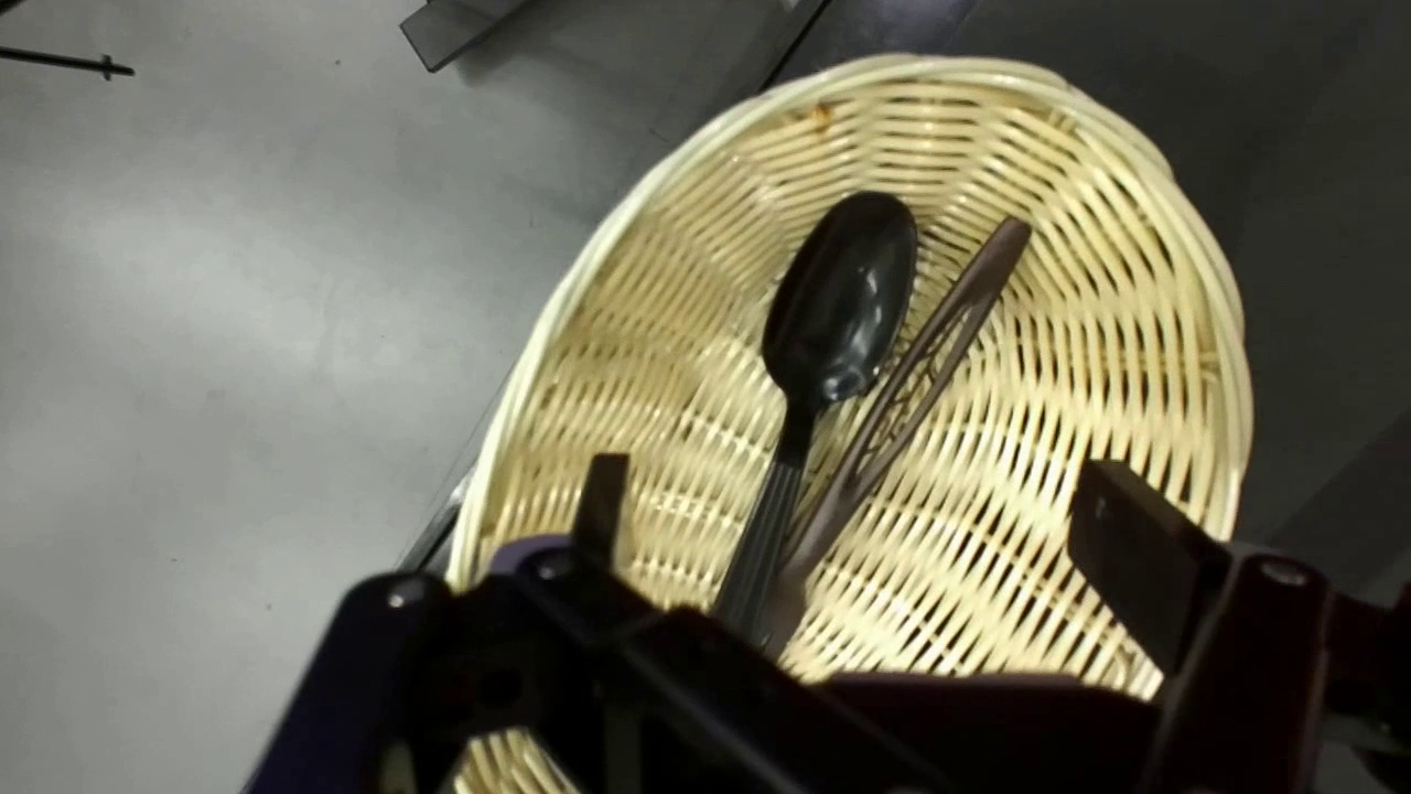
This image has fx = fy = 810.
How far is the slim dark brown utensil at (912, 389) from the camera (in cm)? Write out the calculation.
Actual size ≈ 12.2 cm
Opposite edges: (767, 624), (1018, 220)
Apparent size = √((1018 − 767)² + (624 − 220)²) = 476 px
Distance = focal length × actual size / apparent size = 810 × 12.2 / 476 = 20.8 cm
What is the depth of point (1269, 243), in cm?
21.4
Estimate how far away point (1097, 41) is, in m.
0.205
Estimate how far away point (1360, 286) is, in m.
0.215
